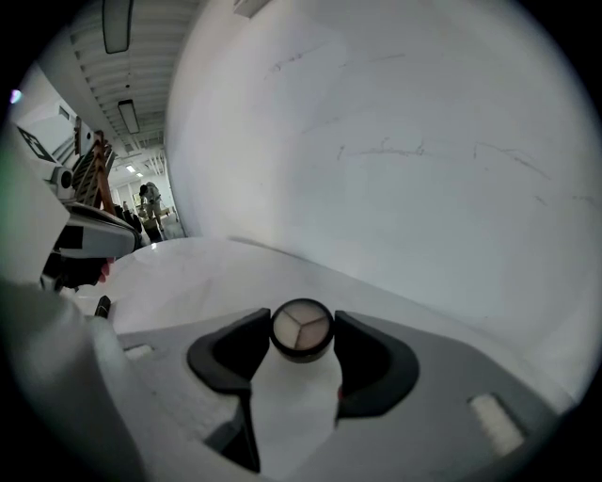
| measured depth of the point at <231, 146> (cm) | 27.5 |
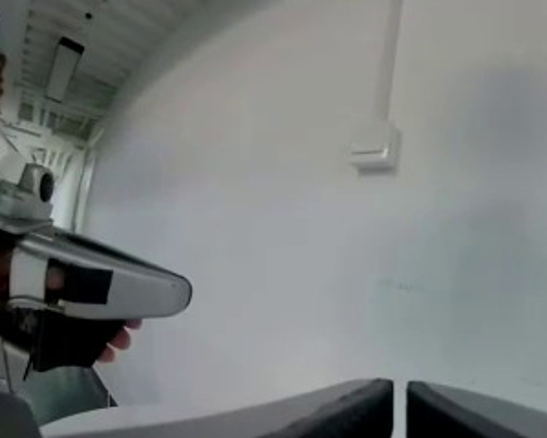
| measured depth of the point at <156, 105> (cm) | 168.7 |
